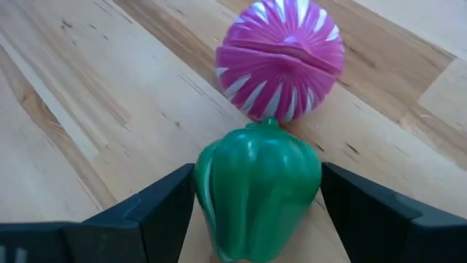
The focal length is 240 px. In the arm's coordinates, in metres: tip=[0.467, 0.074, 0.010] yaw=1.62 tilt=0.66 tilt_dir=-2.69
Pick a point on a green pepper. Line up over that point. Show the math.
Green pepper: at (257, 191)
Spot straight below the gripper: (262, 174)
Offset right in the image ≈ 0.004 m
Offset up in the image ≈ -0.007 m
Image right, in the arm's axes = (cos(yaw), sin(yaw)) = (cos(1.62), sin(1.62)) = (-0.049, 0.999)
Image up, in the arm's axes = (-sin(yaw), cos(yaw)) = (-0.999, -0.049)
Move = offset right * image right + offset up * image up = 0.004 * (-0.049, 0.999) + (-0.007) * (-0.999, -0.049) = (0.007, 0.004) m
New position = tip + move = (0.467, 0.074) + (0.007, 0.004) = (0.474, 0.078) m
Length of the move = sqrt(0.007^2 + 0.004^2) = 0.008 m
Already lined up (within 0.02 m)? 0.008 < 0.02, so yes
